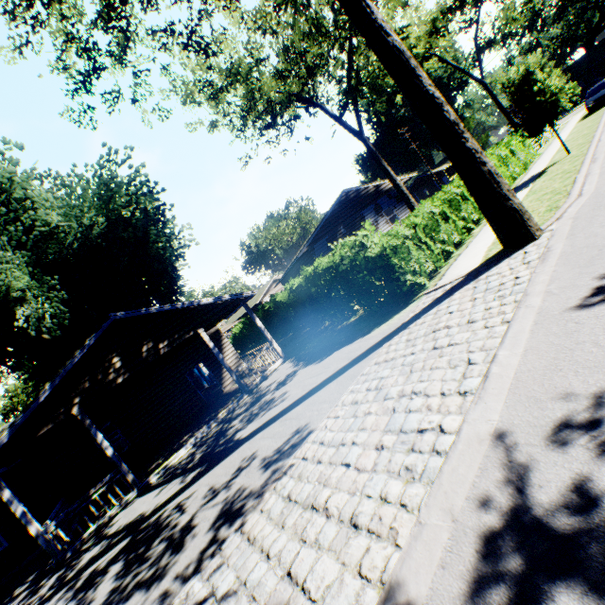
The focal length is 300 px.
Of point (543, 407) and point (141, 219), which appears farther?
point (141, 219)

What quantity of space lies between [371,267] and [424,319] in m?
3.15

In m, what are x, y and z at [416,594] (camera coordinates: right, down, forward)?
(0.92, 2.35, 2.44)

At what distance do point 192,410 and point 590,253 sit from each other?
17.3 m

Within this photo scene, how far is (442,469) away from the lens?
3324 mm

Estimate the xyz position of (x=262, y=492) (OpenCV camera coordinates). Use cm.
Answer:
(-71, 337, 538)

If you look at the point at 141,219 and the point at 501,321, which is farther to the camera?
the point at 141,219

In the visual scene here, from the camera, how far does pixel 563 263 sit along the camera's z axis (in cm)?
562

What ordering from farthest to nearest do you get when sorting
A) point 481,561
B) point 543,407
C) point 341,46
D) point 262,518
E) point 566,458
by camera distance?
point 341,46
point 262,518
point 543,407
point 566,458
point 481,561

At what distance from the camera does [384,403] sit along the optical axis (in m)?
5.27

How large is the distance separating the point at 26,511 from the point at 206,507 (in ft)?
23.3

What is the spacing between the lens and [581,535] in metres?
2.11

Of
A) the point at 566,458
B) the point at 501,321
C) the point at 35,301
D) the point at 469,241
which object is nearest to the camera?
the point at 566,458

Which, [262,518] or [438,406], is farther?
[262,518]

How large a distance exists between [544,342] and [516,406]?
1234 millimetres

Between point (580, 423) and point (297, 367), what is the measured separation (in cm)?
983

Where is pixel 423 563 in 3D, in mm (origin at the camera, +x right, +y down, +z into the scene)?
(1045, 2248, 2602)

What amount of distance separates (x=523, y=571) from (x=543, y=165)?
66.4ft

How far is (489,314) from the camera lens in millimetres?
5730

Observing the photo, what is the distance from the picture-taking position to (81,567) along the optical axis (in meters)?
7.86

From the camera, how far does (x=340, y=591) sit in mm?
2848

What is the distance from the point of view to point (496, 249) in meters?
8.70

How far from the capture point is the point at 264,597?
10.8 feet
